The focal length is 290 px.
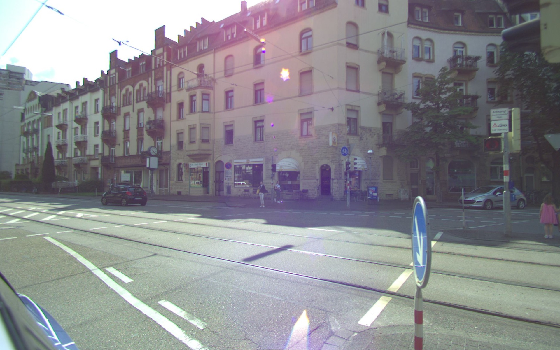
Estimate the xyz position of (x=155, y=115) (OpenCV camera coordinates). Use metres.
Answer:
(-15.07, -7.12, 36.45)

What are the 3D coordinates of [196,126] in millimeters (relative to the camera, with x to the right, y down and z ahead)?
(-8259, -4783, 30185)

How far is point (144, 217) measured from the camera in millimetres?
12550

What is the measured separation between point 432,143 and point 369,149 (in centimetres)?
456

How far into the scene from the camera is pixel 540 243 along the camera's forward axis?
668cm

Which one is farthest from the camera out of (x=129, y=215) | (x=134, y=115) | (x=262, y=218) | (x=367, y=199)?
(x=134, y=115)

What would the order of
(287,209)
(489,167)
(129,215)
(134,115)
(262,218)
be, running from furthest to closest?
1. (134,115)
2. (489,167)
3. (287,209)
4. (129,215)
5. (262,218)

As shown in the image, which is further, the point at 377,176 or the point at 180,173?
the point at 180,173

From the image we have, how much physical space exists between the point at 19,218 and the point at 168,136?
77.9ft

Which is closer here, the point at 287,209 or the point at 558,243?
the point at 558,243

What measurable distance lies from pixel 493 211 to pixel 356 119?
456 inches

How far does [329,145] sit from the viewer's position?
22.7 meters

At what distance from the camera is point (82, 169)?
45743 millimetres

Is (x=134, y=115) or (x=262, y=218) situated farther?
(x=134, y=115)

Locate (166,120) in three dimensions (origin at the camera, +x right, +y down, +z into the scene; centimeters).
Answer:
(-1312, -622, 3503)

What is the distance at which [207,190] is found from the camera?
31.2m

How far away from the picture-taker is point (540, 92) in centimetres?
2127

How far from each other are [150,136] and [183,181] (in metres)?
8.21

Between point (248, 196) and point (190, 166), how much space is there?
867 cm

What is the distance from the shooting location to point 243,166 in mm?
31298

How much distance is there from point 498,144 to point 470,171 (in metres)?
4.42

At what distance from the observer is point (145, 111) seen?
37.7 metres

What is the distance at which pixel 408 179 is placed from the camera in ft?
81.8
